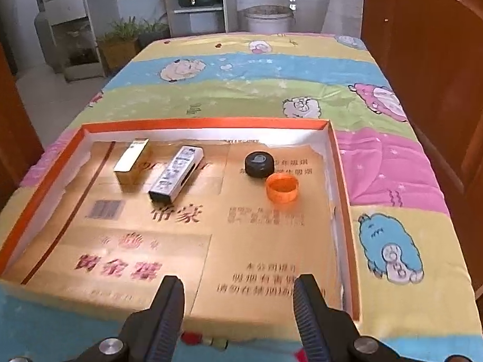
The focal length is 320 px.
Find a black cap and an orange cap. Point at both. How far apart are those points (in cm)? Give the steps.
Black cap: pixel (257, 163), depth ≈ 31.8 cm
Orange cap: pixel (281, 187), depth ≈ 30.7 cm
Difference in the image plane ≈ 3.2 cm
Depth difference = 31.8 − 30.7 = 1.1 cm
Straight-line distance = √(difference in the image plane² + depth difference²) = √(3.2² + 1.1²) = 3.4 cm
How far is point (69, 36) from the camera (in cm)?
173.5
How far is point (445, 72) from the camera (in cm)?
59.4
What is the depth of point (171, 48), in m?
0.65
